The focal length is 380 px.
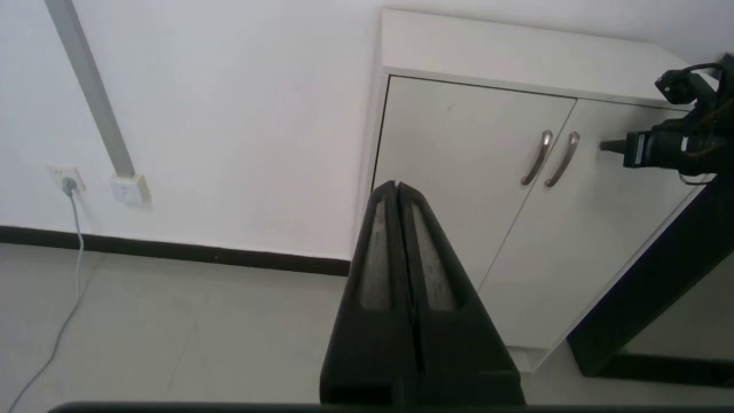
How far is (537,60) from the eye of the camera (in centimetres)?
53.2

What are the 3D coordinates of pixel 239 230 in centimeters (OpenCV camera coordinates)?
(-34.8, 5.0, 103.4)

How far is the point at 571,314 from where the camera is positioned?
797 millimetres

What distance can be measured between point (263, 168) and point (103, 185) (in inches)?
16.64

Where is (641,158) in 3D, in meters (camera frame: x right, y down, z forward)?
(0.324, -0.062, 0.436)

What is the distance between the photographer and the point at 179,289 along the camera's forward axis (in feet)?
3.452

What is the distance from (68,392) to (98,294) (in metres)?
0.258

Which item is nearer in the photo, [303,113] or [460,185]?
[460,185]

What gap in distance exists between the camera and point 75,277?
41.18 inches

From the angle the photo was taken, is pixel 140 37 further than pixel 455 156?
Yes

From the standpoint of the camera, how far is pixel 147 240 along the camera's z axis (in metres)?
1.070

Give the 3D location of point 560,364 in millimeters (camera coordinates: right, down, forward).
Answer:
(542, 424, 1039)

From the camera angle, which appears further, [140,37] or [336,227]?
[336,227]

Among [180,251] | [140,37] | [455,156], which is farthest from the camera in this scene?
[180,251]

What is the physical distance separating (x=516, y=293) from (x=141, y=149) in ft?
2.903

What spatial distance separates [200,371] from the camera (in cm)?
91.4

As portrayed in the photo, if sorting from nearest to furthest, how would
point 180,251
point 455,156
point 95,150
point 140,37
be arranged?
point 455,156, point 140,37, point 95,150, point 180,251

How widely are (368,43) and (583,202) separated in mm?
463

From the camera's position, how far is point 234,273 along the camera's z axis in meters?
1.102

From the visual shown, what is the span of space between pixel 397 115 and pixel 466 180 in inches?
6.11

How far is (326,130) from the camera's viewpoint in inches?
32.29

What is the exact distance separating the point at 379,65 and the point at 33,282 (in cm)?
114.1

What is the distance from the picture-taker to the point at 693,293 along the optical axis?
30.40 inches
